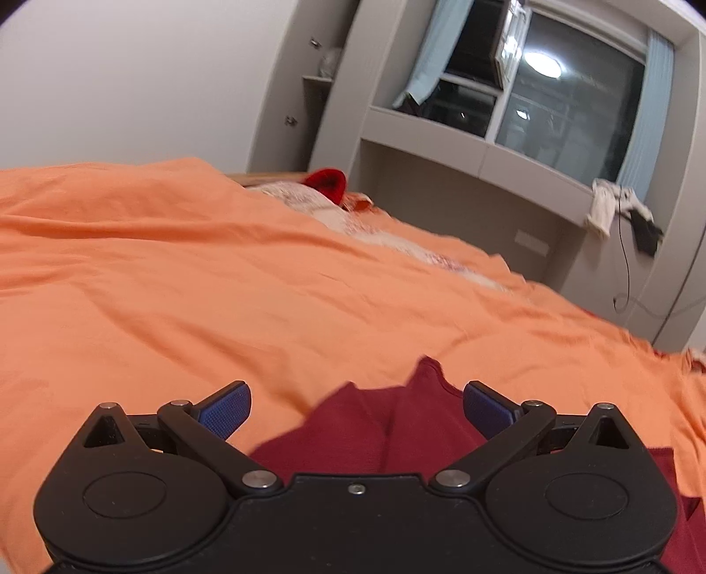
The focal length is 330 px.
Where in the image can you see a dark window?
(565, 106)

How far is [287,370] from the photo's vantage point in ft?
0.823

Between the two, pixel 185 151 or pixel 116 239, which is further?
pixel 185 151

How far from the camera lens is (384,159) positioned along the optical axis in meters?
2.056

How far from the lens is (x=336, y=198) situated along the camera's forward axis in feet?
3.797

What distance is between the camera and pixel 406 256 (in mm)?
584

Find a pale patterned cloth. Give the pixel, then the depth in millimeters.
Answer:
[309,199], 882 millimeters

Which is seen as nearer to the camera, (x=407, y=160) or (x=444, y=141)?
(x=444, y=141)

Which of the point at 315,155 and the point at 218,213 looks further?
the point at 315,155

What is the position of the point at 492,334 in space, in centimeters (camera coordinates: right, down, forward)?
(18.9, 3.9, 44.3)

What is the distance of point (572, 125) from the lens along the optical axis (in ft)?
5.926

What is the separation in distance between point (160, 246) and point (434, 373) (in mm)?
346

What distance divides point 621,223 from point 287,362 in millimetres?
1805

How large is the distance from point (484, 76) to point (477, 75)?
4.9 cm

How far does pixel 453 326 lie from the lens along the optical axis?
1.431 ft

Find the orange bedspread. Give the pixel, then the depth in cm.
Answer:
[177,287], 29.4 cm

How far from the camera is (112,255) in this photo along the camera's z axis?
29.6cm

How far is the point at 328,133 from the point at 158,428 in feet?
6.270

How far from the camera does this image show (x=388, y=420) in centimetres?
24.4

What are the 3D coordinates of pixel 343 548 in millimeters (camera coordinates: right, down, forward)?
(-3, 42, 46)

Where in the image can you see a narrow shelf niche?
(322,88)
